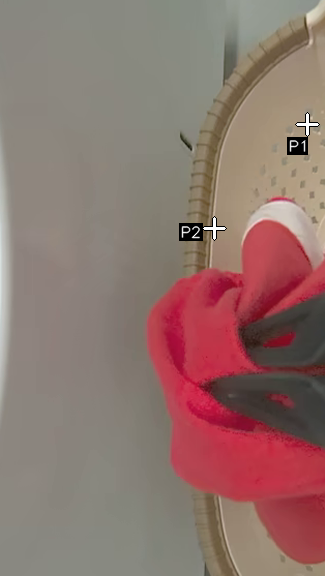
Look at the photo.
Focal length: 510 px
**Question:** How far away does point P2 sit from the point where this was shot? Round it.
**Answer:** 10 inches

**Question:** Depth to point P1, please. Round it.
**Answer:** 11 inches

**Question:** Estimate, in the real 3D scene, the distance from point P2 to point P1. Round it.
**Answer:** 3 inches

